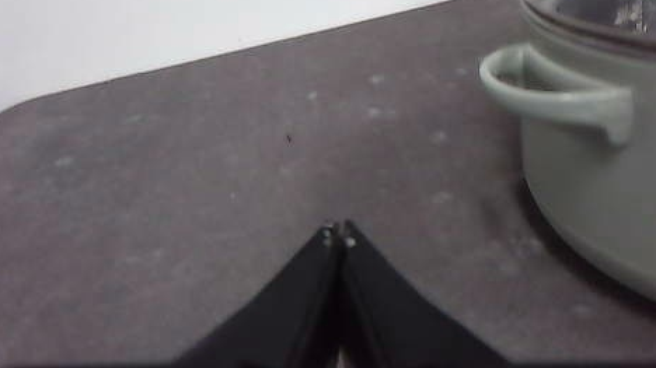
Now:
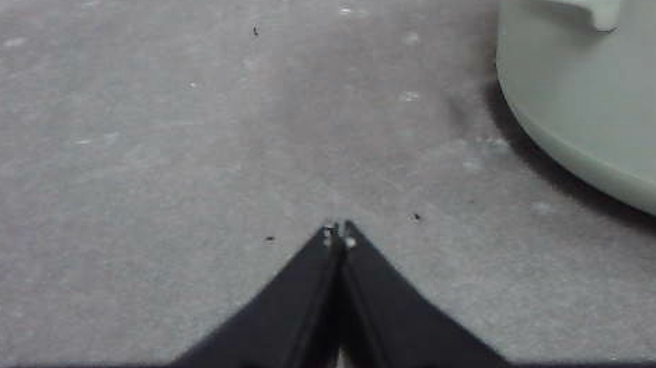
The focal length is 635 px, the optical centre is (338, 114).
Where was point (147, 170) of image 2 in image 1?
[193, 286]
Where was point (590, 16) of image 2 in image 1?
[604, 132]
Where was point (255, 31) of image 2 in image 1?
[289, 137]
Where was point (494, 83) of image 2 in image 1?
[523, 183]
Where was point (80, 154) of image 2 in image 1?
[129, 273]
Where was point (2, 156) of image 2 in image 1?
[56, 278]
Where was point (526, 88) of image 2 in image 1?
[553, 194]
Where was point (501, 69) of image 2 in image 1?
[528, 176]
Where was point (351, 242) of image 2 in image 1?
on the gripper
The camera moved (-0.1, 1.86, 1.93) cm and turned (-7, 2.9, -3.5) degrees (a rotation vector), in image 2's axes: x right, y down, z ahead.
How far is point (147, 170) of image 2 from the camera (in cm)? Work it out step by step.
Same point in image 1: (193, 286)
Lens distortion: small
Without the rotation = (193, 286) rotated by (7, -2.9, 3.5) degrees = (155, 197)
Parallax in y = 197 - 170 = 27 px
Pixels from centre = 197 - 114 = 83 px
Depth = (focal length × move down - pixels from centre × move ahead) / parallax = (635 × 1.86 - 83 × 1.93) / 27 = (1181.1 - 160.19) / 27 = 1020.91 / 27 = 37.8 cm
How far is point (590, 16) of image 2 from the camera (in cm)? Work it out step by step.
Same point in image 1: (604, 132)
Lens distortion: small
Without the rotation = (604, 132) rotated by (7, -2.9, 3.5) degrees = (568, 70)
Parallax in y = 70 - 16 = 54 px
Pixels from centre = 70 - 114 = -44 px
Depth = (focal length × move down - pixels from centre × move ahead) / parallax = (635 × 1.86 - (-44) × 1.93) / 54 = (1181.1 - (-84.92)) / 54 = 1266.02 / 54 = 23.4 cm
